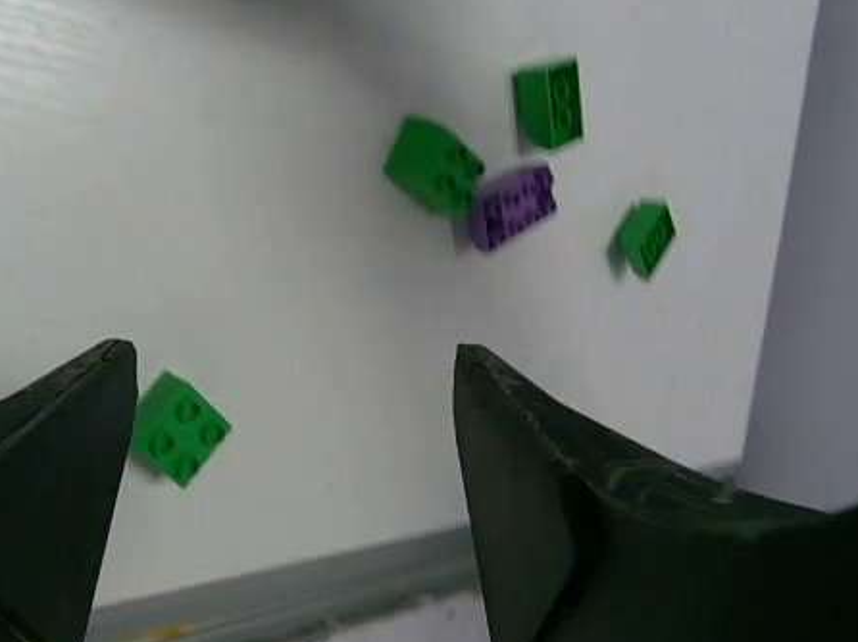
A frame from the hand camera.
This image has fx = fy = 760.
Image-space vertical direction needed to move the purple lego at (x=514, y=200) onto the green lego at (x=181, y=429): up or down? down
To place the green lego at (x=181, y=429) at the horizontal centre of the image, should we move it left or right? right
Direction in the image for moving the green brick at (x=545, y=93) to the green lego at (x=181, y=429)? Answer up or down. down
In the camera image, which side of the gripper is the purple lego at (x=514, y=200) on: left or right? right
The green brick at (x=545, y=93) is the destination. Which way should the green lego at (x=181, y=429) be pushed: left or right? right
